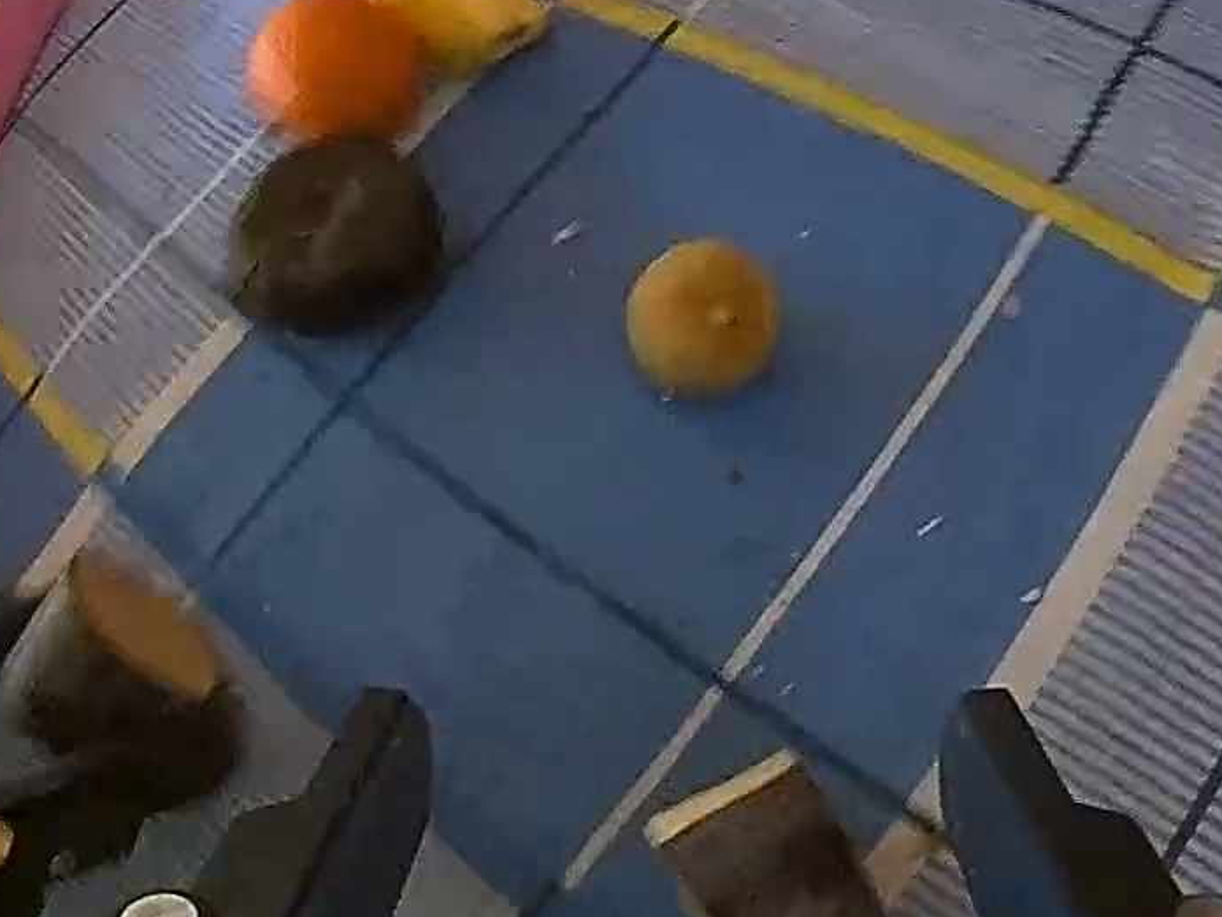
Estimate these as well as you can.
Accounting for perspective, the smaller of the dark round fruit @ (339, 227) and the small tan round fruit @ (701, 306) is the small tan round fruit.
Which way the small tan round fruit @ (701, 306) moves to reach the dark round fruit @ (339, 227), left or right in the image: left.
